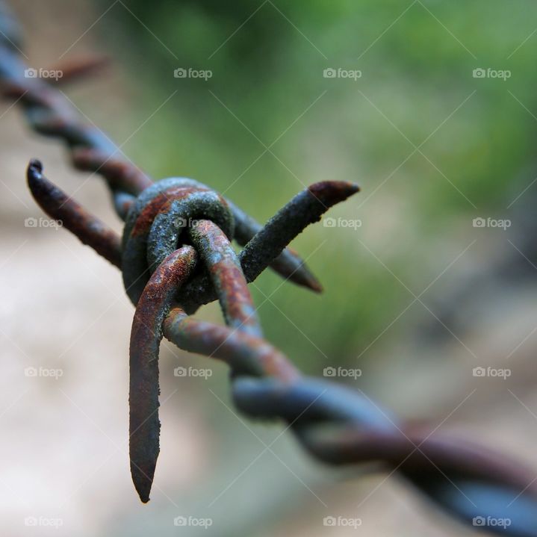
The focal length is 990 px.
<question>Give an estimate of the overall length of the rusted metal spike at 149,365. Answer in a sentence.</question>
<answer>I'd say 0.6 inches.</answer>
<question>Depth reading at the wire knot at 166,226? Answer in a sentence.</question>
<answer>The wire knot at 166,226 sits about 2.8 inches away.</answer>
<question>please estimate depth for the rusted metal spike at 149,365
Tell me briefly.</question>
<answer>About 2.5 inches.</answer>
